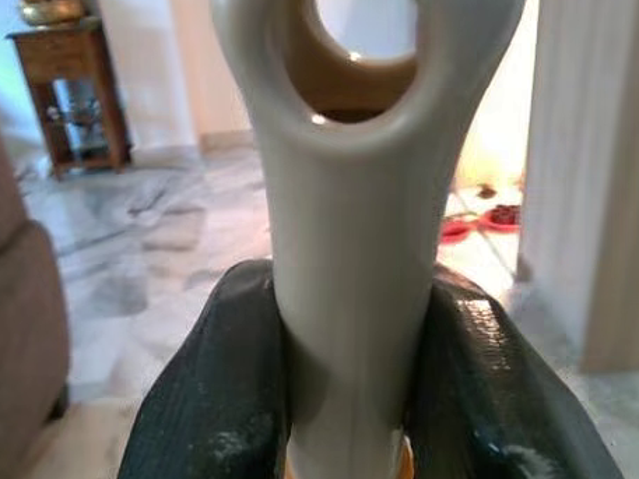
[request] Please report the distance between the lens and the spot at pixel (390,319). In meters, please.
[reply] 0.072 m
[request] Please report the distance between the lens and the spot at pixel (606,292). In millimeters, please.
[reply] 1106 mm
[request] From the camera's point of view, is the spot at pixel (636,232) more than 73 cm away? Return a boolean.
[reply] true
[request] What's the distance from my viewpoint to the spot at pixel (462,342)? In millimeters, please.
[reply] 71 mm
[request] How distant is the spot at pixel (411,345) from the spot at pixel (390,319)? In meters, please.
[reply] 0.008 m
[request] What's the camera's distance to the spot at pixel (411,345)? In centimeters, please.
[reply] 7.8 cm
